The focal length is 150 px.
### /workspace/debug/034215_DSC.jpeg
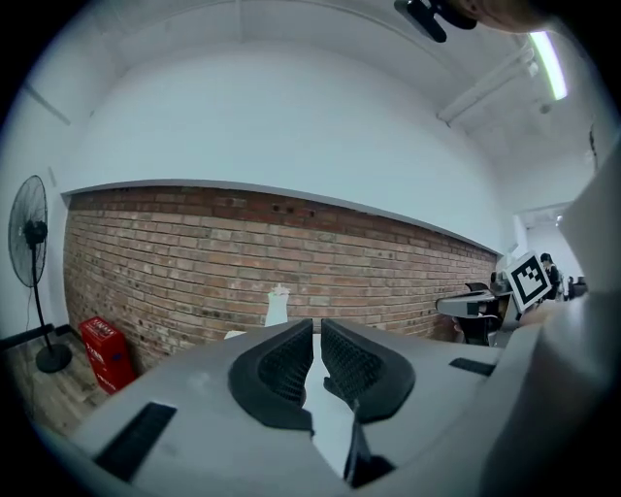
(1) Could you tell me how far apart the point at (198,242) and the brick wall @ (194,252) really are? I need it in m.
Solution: approx. 0.059m
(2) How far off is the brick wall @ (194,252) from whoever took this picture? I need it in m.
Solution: approx. 0.630m
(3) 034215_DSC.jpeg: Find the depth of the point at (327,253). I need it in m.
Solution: approx. 0.785m
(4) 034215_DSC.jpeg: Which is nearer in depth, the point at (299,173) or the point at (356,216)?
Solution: the point at (299,173)
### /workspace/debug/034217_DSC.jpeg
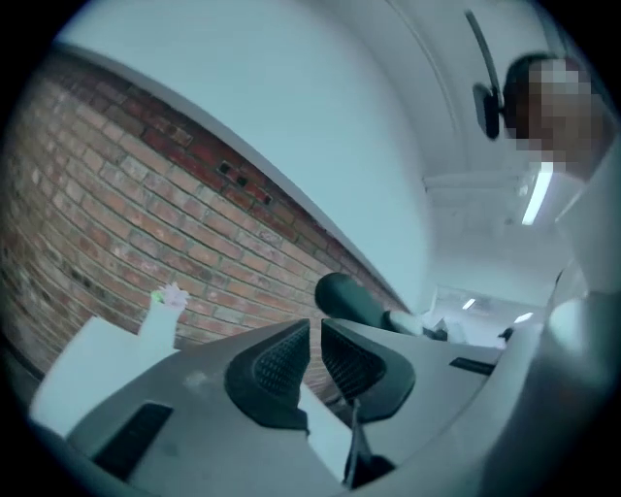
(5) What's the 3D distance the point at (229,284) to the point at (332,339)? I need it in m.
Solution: approx. 0.513m
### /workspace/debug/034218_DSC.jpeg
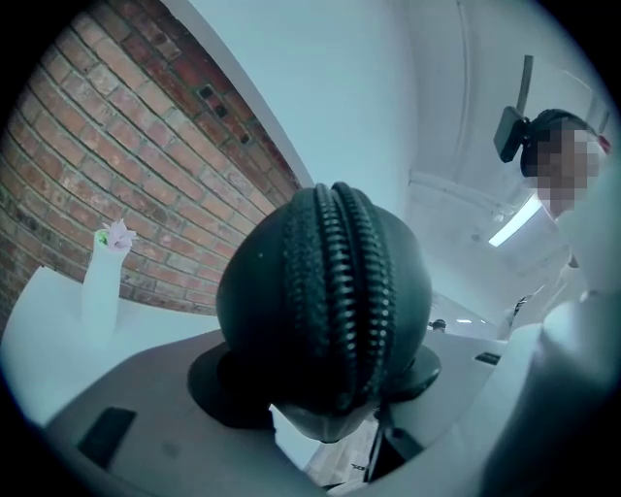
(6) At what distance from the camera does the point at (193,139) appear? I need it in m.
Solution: approx. 0.287m
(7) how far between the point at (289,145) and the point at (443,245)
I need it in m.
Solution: approx. 3.120m
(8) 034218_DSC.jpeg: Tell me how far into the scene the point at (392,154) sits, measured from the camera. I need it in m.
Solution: approx. 0.955m
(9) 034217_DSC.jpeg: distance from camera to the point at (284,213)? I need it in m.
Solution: approx. 0.595m
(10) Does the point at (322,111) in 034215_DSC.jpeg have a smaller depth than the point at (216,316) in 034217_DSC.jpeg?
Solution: no
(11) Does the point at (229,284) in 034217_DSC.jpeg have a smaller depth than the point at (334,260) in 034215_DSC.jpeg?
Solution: yes
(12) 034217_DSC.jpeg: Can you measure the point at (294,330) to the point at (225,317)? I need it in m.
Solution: approx. 0.553m
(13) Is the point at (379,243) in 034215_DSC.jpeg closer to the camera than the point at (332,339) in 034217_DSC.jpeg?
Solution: no
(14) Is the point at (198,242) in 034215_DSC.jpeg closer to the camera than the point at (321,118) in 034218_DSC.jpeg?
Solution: no
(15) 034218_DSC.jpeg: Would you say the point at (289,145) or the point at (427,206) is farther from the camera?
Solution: the point at (427,206)
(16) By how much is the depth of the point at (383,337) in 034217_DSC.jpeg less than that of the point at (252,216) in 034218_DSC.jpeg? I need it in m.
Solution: 0.476m
